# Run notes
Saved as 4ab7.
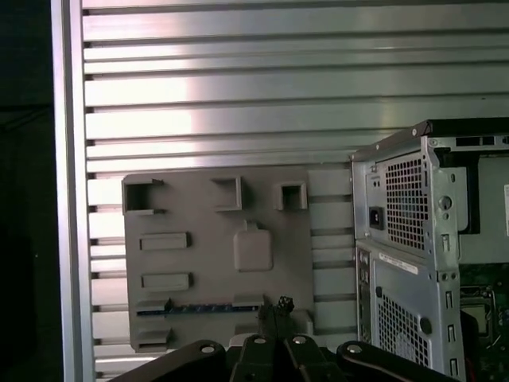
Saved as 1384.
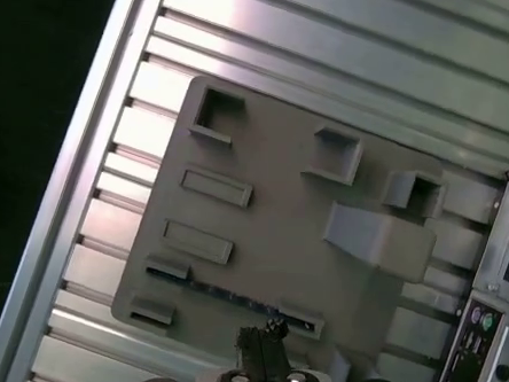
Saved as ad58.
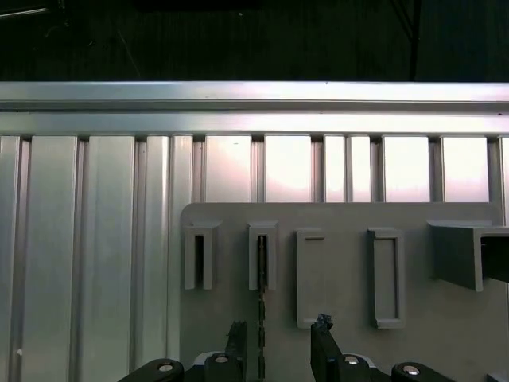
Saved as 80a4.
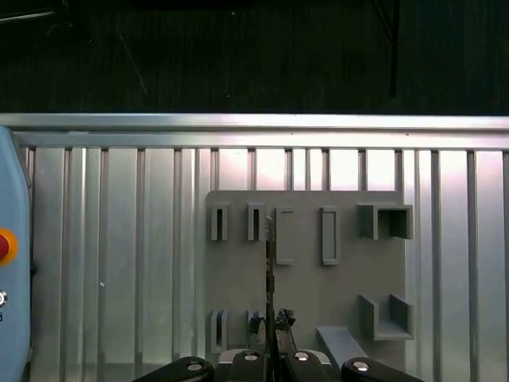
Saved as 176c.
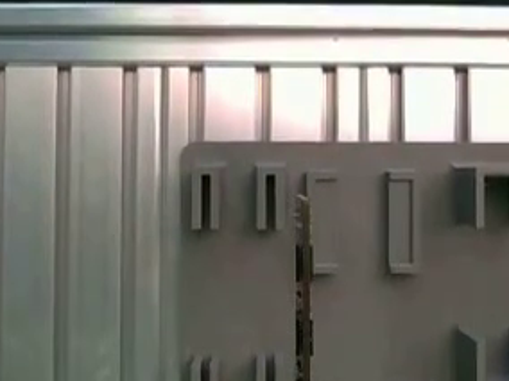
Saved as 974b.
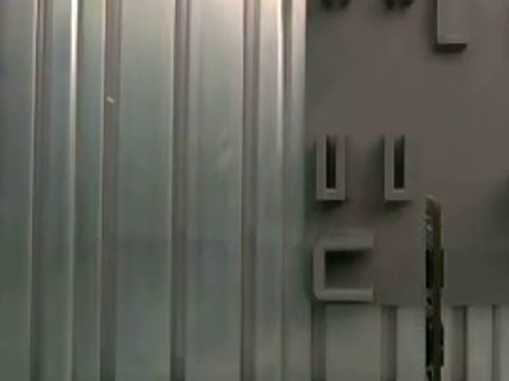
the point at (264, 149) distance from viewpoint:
42.7 centimetres
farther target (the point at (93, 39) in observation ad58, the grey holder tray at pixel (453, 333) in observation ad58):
the point at (93, 39) in observation ad58
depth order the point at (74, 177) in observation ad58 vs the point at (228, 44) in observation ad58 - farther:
the point at (228, 44) in observation ad58
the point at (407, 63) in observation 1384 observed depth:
37.7 centimetres
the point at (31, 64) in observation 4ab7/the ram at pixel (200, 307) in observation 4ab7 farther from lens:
the point at (31, 64) in observation 4ab7
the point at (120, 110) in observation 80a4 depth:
115.3 centimetres
